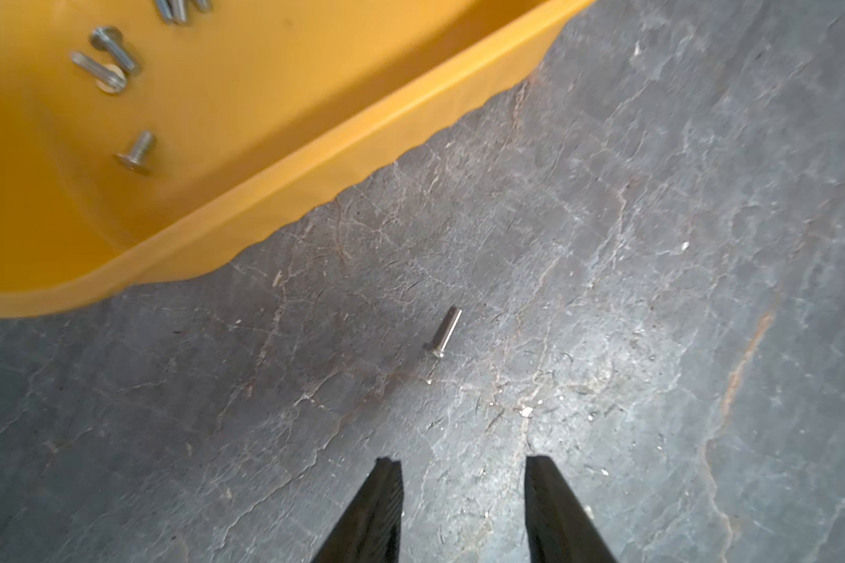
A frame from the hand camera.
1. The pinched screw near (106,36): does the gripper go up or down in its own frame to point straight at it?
up
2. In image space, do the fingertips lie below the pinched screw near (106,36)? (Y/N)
Y
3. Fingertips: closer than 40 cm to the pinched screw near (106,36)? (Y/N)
Y
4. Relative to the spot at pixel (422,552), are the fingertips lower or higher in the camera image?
higher
